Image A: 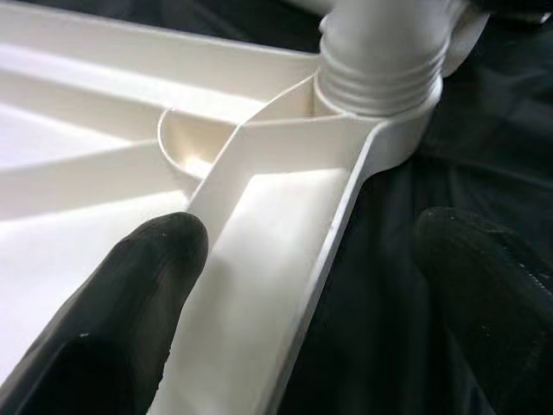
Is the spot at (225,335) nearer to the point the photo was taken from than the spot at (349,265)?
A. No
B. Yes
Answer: B
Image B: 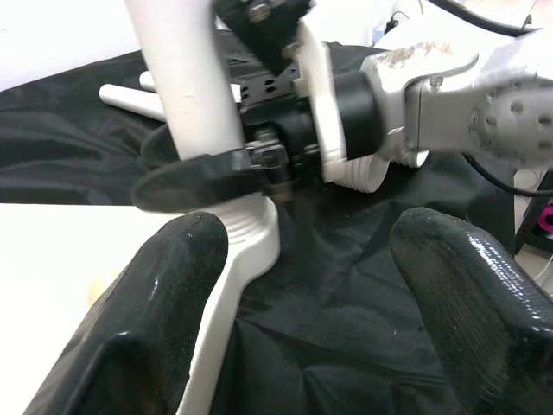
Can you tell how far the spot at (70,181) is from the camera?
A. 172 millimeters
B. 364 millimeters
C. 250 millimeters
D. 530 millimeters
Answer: B
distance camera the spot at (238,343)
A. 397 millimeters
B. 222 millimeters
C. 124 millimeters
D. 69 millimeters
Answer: B
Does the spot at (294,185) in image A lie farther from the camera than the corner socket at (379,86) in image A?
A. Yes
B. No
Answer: A
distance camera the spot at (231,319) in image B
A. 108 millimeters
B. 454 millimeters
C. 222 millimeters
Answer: C
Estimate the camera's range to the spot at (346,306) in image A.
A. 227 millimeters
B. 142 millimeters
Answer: B
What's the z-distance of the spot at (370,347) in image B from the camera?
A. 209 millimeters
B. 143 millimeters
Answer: A
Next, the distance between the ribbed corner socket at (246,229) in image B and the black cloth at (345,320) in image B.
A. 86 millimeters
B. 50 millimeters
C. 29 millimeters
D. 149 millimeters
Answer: A
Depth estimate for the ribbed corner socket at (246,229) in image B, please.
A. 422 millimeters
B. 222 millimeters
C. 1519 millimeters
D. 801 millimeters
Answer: B
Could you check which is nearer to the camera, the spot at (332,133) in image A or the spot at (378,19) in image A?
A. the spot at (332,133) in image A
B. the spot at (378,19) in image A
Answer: B
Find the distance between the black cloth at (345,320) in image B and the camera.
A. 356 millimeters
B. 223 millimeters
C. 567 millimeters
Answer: B
